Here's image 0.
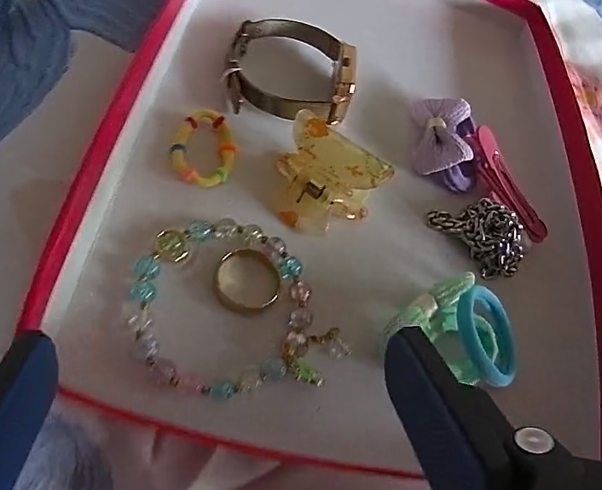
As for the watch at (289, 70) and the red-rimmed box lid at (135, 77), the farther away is the watch.
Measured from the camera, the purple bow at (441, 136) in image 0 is 227 mm away.
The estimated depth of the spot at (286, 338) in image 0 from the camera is 174 mm.
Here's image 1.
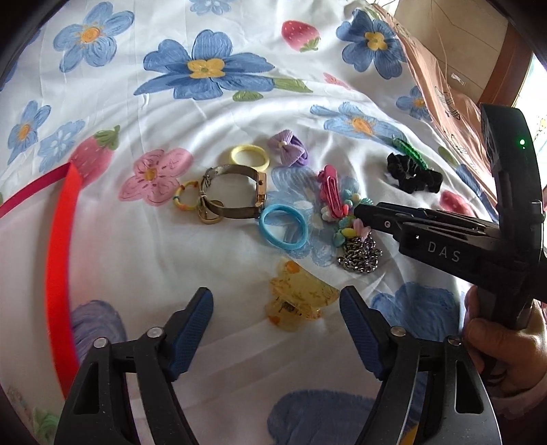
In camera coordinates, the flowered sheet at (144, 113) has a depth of 224 mm.
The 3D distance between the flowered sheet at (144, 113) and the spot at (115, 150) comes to 79 mm.
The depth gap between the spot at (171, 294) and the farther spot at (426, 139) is 304 mm.
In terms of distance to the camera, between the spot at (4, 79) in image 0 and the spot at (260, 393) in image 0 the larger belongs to the spot at (4, 79) in image 0.
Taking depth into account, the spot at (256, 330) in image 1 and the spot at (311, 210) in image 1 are 110 mm apart.
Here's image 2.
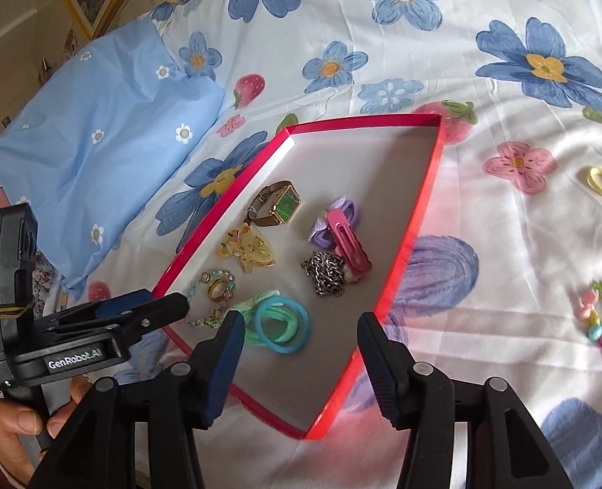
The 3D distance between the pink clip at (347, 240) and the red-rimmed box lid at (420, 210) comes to 57 mm.
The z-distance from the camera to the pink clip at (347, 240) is 195 mm.
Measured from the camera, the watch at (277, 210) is 252 mm away.
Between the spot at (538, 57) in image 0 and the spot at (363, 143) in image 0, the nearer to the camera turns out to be the spot at (363, 143) in image 0.
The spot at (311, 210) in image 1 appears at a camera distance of 181 mm.
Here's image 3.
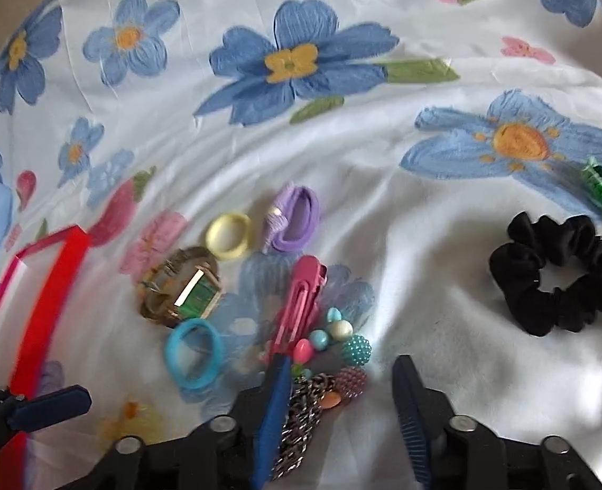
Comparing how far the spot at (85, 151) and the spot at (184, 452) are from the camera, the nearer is the spot at (184, 452).
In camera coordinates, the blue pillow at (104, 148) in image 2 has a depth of 556 mm.
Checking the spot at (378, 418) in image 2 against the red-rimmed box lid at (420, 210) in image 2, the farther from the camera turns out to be the red-rimmed box lid at (420, 210) in image 2.
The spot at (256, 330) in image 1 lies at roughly 116 mm from the camera.
